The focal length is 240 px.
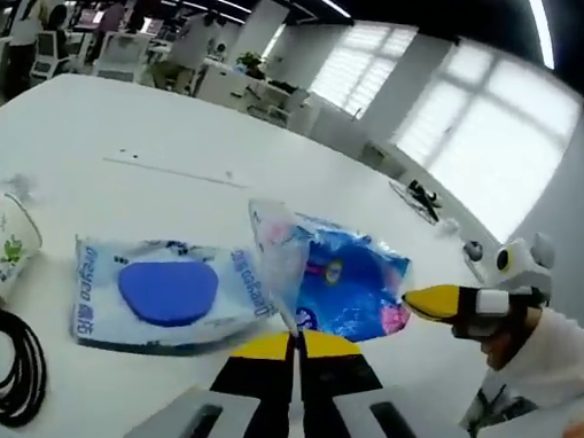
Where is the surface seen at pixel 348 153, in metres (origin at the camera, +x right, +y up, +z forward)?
(0.418, 0.494, 1.735)

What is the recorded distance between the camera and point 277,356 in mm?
83

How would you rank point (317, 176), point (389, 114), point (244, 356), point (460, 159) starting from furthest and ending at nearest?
1. point (389, 114)
2. point (460, 159)
3. point (317, 176)
4. point (244, 356)

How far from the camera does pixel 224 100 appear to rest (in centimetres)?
281.5

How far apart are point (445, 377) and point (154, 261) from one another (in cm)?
49.6

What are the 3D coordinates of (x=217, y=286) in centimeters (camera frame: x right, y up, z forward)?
(-8.1, -7.2, 24.7)

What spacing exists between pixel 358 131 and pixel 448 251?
1139mm

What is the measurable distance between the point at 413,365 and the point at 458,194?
2.186m

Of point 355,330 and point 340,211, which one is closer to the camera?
point 355,330

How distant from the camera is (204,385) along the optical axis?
0.169 meters

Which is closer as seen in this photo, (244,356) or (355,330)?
(244,356)

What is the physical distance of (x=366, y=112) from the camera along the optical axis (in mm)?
3021

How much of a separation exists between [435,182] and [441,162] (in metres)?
0.237

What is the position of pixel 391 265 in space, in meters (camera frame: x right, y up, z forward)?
(0.081, -0.038, 0.184)

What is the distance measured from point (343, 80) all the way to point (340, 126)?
2441 millimetres

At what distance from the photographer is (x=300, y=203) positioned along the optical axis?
1.768ft

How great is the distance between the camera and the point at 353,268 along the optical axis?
0.172 metres

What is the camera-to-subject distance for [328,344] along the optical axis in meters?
0.090

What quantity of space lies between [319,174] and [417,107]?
7.906 ft

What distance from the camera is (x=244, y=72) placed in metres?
2.980

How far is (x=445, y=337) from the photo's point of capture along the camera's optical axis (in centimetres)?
40.4

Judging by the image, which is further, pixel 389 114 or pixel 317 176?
pixel 389 114

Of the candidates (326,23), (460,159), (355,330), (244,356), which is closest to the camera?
(244,356)
